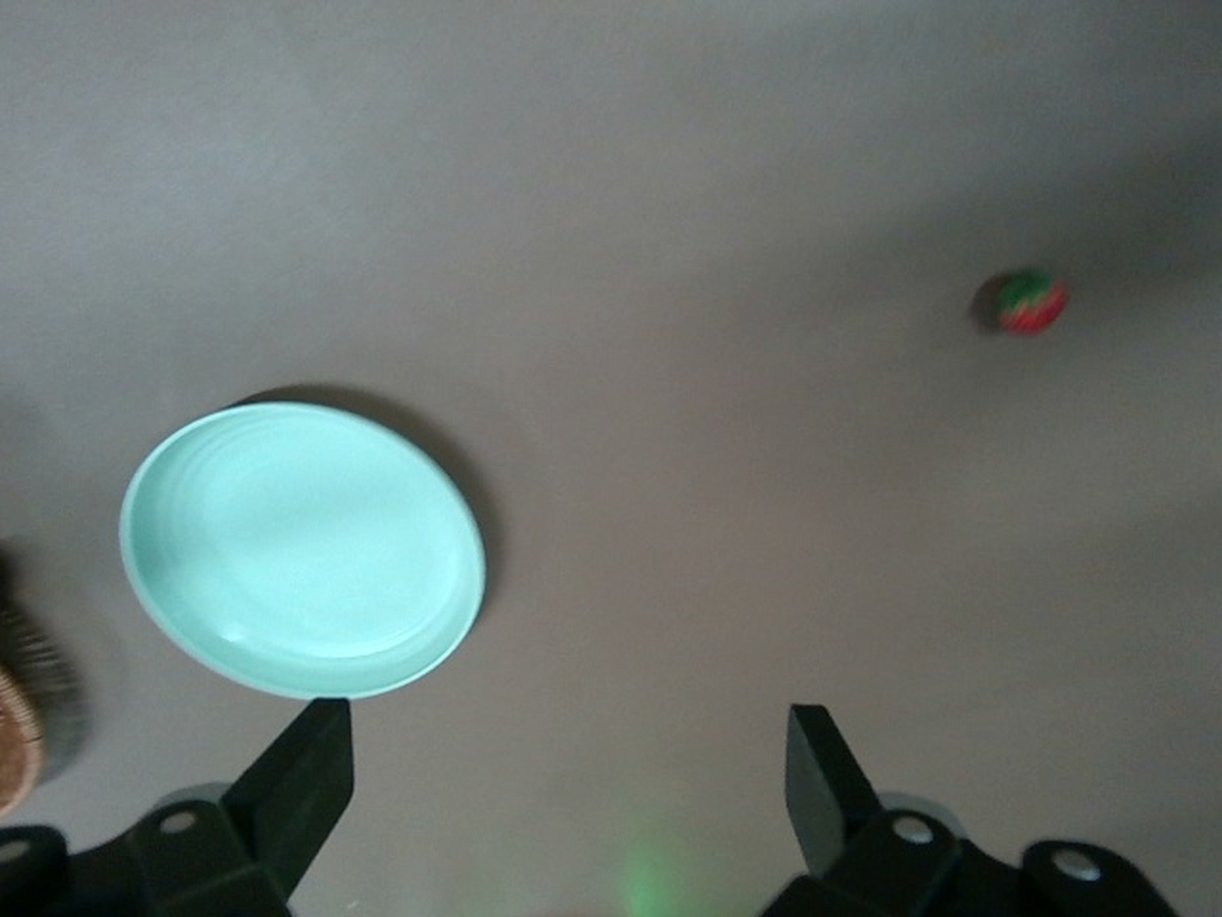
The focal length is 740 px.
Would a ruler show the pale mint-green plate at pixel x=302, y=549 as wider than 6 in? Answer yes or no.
yes
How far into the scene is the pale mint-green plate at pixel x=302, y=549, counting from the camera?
about 43.5 cm
